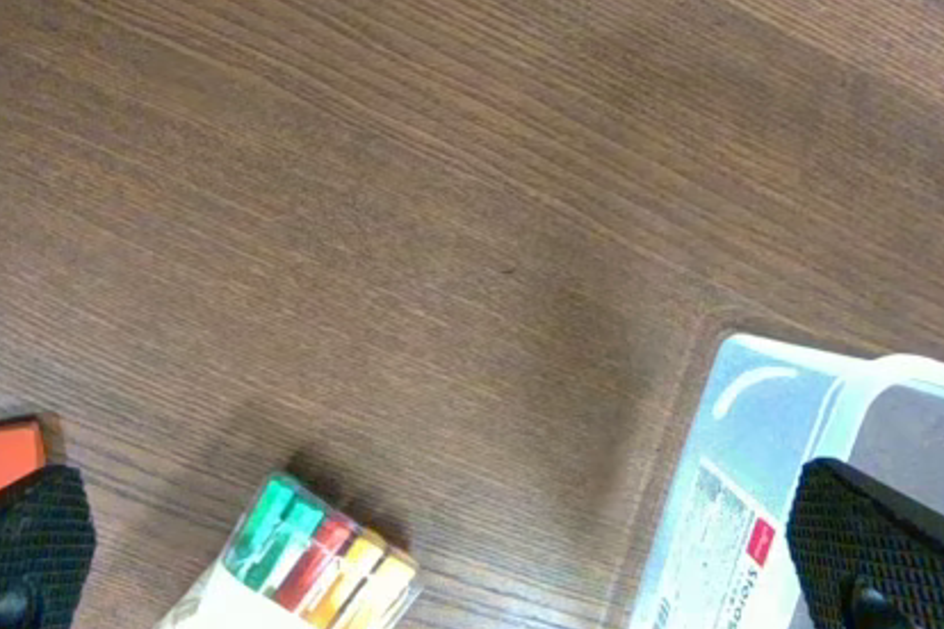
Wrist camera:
(1) Do you know how far the fingertips are from the white label at pixel (721, 523)? Roughly is fine.
Solution: 0.19 m
